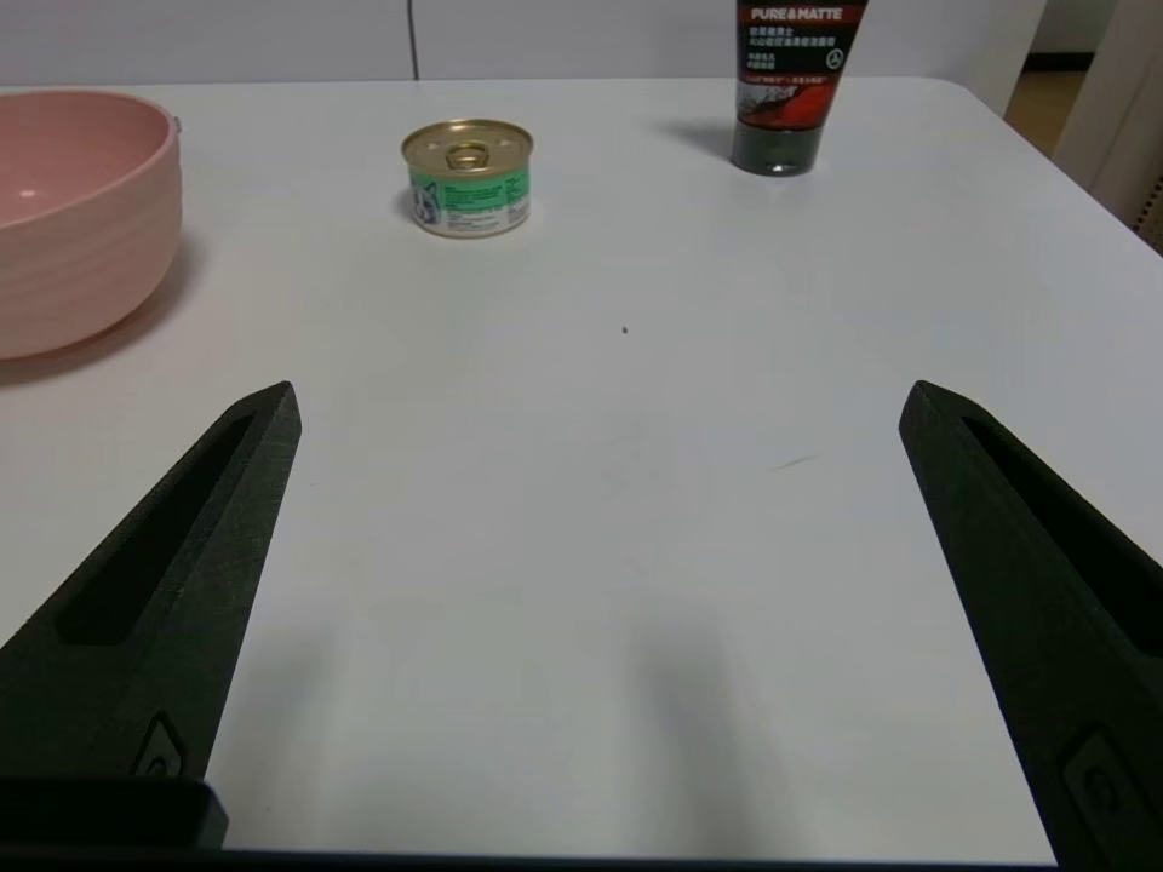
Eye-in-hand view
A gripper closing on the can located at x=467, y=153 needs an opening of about 0.059 m.
